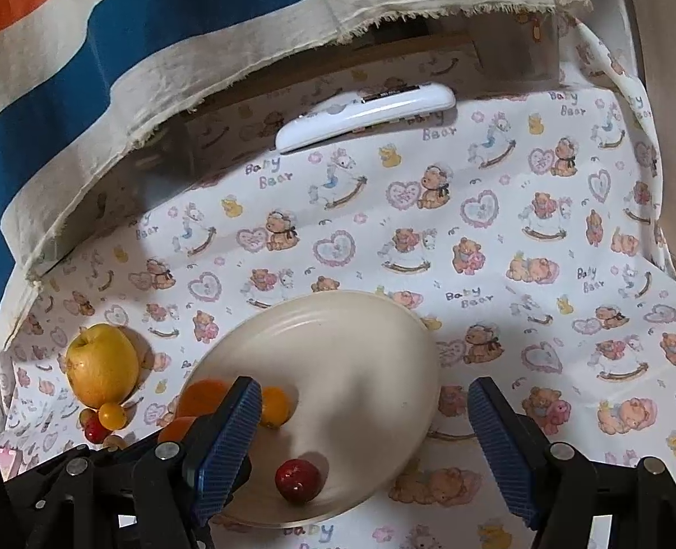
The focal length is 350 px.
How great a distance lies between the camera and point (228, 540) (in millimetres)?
155

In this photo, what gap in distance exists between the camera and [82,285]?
0.307 m

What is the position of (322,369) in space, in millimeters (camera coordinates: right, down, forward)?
(-12, 71, 250)

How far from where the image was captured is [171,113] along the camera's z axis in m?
0.184

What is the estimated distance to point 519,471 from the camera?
6.2 centimetres

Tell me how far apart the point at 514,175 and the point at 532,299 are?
0.361ft

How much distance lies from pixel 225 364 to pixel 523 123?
12.66 inches

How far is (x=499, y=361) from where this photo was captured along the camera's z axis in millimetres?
207

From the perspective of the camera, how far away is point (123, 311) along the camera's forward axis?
1.085 feet

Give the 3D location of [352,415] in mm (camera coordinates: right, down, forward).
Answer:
(8, 91, 209)

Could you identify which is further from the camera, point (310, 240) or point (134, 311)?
point (134, 311)

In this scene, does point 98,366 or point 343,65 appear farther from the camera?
point 343,65

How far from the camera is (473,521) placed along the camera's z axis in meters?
0.129

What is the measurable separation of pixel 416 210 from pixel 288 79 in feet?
0.724

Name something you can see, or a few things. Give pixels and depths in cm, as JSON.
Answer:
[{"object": "red fruit", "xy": [299, 479], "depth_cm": 16.0}]

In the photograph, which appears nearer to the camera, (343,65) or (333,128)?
(333,128)

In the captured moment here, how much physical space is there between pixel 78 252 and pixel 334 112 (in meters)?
0.302

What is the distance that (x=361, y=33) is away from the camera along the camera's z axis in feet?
0.570
